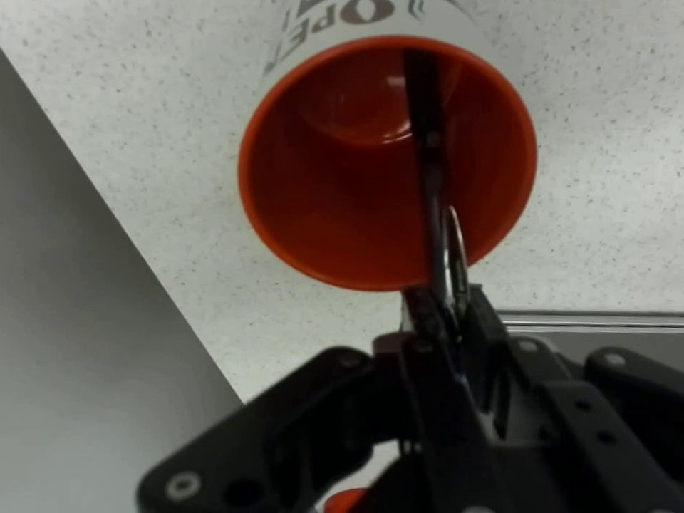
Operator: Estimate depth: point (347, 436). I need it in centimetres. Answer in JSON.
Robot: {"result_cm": 12.1}
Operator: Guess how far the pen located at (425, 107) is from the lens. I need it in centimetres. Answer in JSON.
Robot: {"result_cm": 16.3}
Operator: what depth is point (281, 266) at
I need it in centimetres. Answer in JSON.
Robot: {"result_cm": 29.9}
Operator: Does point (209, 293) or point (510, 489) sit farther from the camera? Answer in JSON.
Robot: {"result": "point (209, 293)"}
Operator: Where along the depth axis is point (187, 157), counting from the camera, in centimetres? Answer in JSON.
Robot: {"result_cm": 25.3}
